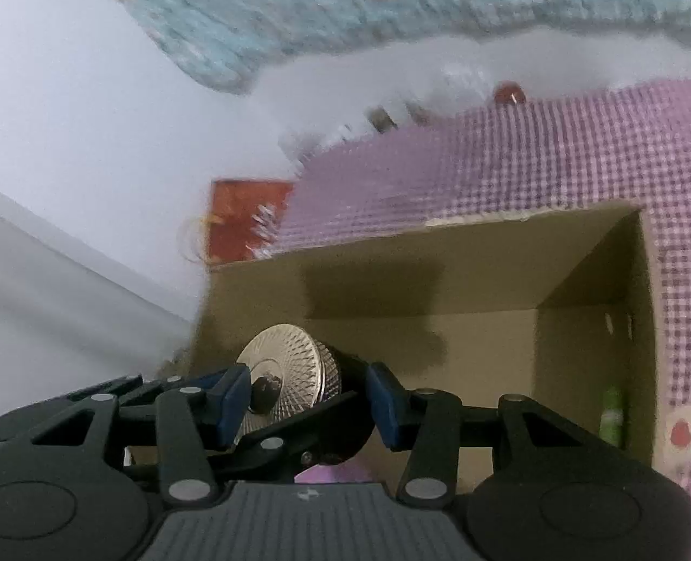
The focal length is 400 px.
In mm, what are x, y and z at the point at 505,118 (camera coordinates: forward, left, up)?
(350, -158, 155)

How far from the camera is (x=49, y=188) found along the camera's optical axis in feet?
2.047

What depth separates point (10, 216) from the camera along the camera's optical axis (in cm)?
66.3

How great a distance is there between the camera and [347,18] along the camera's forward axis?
710 mm

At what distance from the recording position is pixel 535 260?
0.701 ft

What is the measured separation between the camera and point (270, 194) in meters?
0.897

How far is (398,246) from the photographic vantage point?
236 millimetres

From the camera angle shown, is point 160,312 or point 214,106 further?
point 160,312

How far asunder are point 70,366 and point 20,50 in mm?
856

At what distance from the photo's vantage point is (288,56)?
0.852 metres

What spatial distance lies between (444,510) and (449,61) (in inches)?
35.70

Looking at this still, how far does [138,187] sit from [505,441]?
0.892 metres

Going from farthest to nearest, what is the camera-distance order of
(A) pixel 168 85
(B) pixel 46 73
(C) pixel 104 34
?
(A) pixel 168 85, (C) pixel 104 34, (B) pixel 46 73

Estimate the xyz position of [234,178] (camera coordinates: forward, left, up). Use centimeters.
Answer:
(99.1, 28.0, 26.2)

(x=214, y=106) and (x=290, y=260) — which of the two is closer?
(x=290, y=260)

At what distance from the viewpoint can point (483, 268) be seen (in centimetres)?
23.5

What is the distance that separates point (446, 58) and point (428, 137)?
51.1cm

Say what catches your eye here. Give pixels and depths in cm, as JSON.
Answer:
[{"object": "tin", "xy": [293, 373], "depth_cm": 12.9}, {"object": "box", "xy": [475, 286], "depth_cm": 26.1}, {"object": "pink checked cloth", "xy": [583, 151], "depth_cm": 28.6}, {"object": "small green bottle", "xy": [611, 416], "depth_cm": 20.8}]
